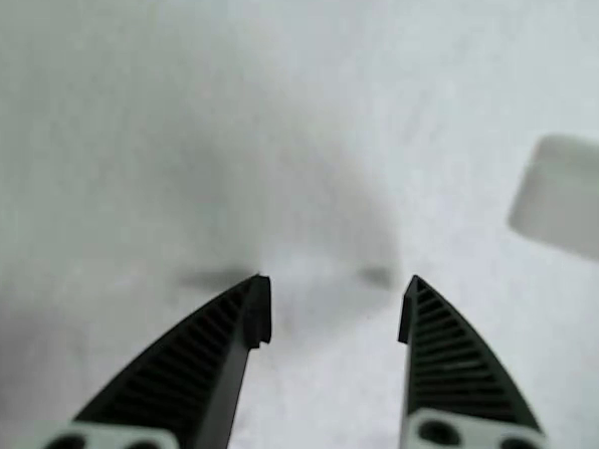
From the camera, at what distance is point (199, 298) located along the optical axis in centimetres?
13.4

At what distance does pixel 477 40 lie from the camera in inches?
5.11

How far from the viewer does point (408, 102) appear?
13.1cm

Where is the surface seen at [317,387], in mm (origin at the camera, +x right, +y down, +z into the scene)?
(6, 53, 147)

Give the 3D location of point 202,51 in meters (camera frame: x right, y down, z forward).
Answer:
(-0.026, -0.046, 0.120)

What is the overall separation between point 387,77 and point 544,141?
0.169 feet

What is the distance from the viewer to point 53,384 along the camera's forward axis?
0.133 m

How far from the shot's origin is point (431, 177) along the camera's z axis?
13.6 centimetres

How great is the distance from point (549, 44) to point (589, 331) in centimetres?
9.3

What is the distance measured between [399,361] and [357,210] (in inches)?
2.08

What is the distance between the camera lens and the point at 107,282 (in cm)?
12.9

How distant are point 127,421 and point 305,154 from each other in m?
0.081

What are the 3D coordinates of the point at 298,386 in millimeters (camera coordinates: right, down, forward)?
(0, 52, 146)

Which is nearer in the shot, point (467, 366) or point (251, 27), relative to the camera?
point (467, 366)

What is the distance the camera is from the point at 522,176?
0.139 m

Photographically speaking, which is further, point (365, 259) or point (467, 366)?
point (365, 259)

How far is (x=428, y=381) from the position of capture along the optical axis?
0.091 meters

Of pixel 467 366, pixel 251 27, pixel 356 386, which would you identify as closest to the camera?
pixel 467 366

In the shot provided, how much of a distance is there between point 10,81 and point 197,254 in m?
0.065

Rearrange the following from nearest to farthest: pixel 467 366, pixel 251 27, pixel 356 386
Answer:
pixel 467 366 → pixel 251 27 → pixel 356 386

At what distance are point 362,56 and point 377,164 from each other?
3.0 cm

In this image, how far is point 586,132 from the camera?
13.7 centimetres
